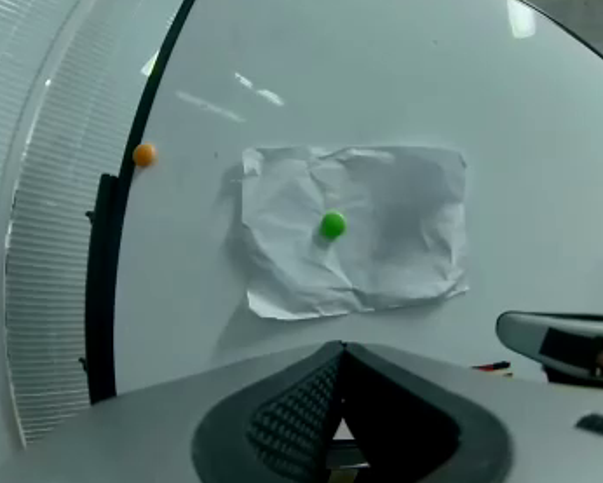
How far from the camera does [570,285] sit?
1.084 feet

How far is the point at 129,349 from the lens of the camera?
311mm

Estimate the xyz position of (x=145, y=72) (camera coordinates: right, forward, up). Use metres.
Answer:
(-0.230, 0.310, 0.232)

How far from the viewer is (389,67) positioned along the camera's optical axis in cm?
32.3

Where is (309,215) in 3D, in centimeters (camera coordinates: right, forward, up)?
(0.9, 31.6, 3.1)

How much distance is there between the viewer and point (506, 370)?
0.325 metres

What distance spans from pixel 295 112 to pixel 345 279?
0.224 meters

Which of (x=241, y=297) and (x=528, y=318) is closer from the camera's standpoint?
(x=528, y=318)

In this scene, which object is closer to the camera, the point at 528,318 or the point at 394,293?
the point at 528,318

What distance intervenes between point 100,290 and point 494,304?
540 mm

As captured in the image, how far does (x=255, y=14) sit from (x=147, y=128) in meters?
0.234

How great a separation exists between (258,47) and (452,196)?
0.346 m

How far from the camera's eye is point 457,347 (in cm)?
32.3

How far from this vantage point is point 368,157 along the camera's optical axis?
31.7 centimetres

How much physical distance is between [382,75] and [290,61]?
0.443 feet

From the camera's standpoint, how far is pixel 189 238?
1.032 ft

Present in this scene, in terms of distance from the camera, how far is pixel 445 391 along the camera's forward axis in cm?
6.5

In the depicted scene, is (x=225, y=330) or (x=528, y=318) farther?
(x=225, y=330)

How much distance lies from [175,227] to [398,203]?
0.280 meters

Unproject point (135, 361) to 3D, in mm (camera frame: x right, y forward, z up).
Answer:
(-218, 311, -158)

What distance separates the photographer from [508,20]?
333 mm
